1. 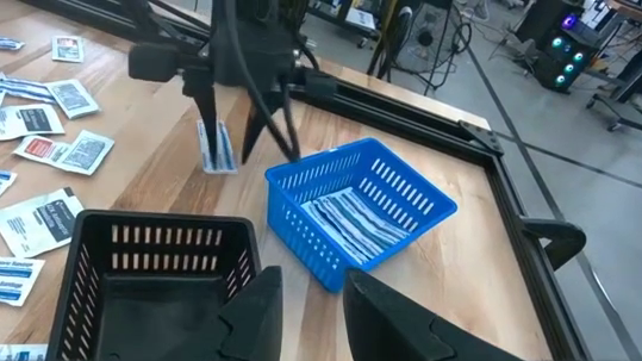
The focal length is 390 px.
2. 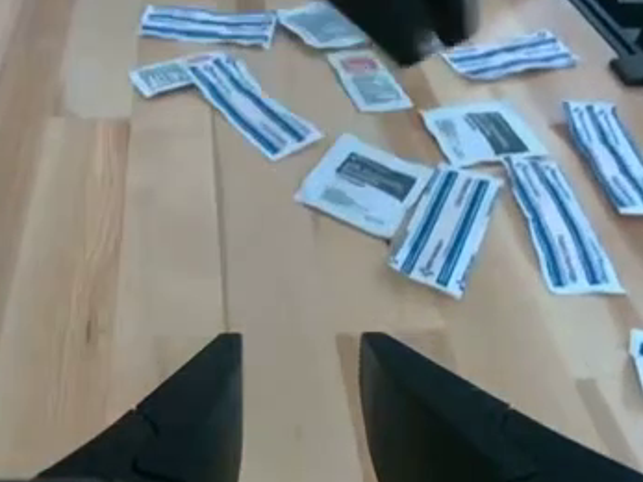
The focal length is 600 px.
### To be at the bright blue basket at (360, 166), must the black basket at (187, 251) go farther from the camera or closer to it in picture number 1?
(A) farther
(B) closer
(A)

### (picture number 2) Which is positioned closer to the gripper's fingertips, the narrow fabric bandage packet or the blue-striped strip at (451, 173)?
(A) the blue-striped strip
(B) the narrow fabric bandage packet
(A)

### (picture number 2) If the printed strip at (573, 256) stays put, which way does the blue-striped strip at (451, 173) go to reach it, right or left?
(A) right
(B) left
(A)

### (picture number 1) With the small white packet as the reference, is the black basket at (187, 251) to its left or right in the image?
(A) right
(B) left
(A)

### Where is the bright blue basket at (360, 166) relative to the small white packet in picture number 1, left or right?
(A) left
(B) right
(B)

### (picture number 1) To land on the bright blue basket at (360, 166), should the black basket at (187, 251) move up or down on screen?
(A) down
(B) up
(B)

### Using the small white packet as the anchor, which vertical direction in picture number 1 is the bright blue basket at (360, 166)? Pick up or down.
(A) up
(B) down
(A)

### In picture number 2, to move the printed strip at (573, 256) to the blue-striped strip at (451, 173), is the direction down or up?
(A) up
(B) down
(A)

